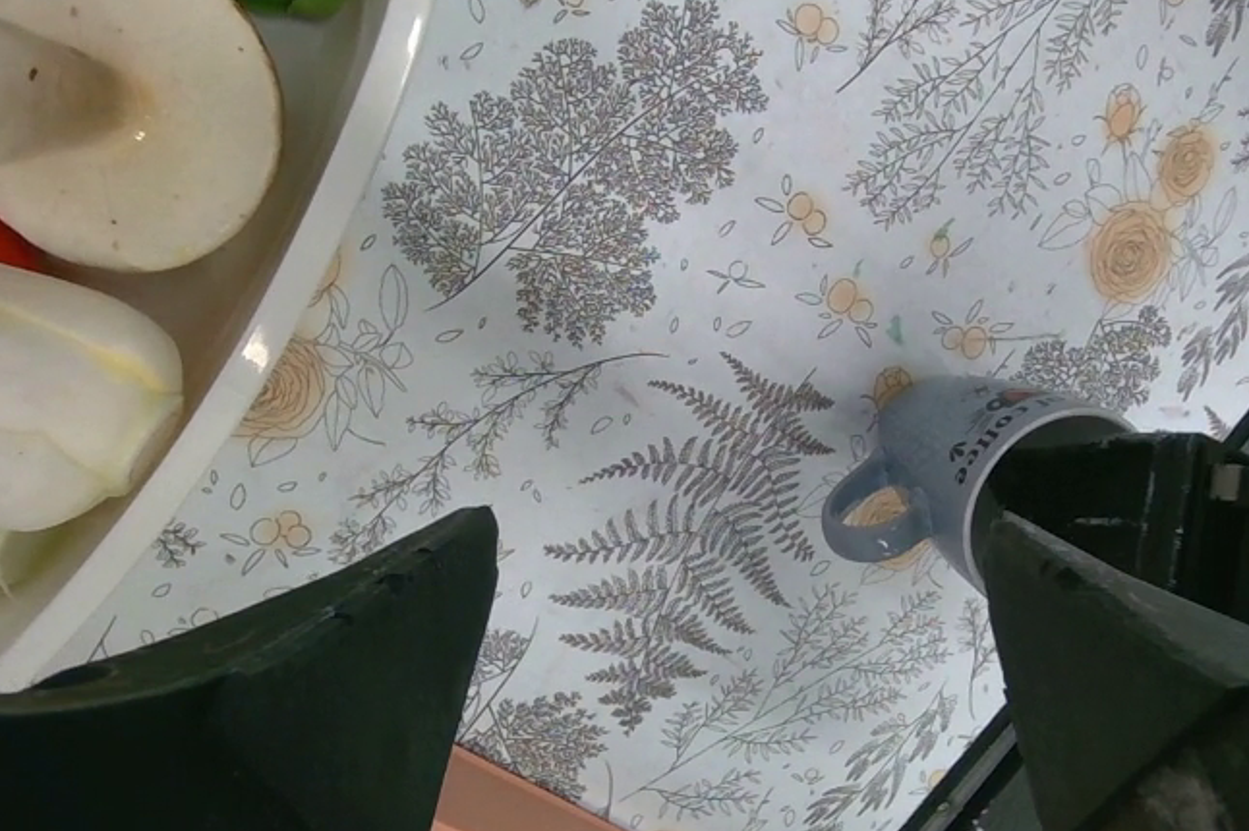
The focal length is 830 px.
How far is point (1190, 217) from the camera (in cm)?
34.4
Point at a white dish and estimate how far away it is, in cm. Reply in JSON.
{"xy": [4, 627], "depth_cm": 19.9}
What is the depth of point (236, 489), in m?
0.266
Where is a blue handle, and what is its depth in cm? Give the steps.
Location: (865, 542)
Edges: (839, 482), (906, 549)
Span in pixels = sqrt((906 - 839)^2 + (549 - 482)^2) = 95 px
Physical span: about 3.8 cm
Distance = focal length * physical span / span in pixels = 830 * 3.8 / 95 = 33.2 cm
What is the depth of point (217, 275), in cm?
22.0
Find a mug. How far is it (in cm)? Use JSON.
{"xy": [956, 420], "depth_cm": 27.1}
